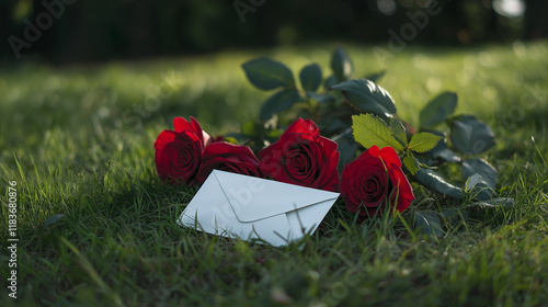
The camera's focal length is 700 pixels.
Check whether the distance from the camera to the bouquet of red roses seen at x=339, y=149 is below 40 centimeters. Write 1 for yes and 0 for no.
0
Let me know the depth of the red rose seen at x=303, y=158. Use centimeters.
66.6 centimeters
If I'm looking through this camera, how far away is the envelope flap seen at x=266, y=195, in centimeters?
66.4 centimeters
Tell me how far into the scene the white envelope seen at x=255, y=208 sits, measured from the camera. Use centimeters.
65.7 centimeters
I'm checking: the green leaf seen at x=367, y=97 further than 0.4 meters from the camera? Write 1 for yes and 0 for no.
1
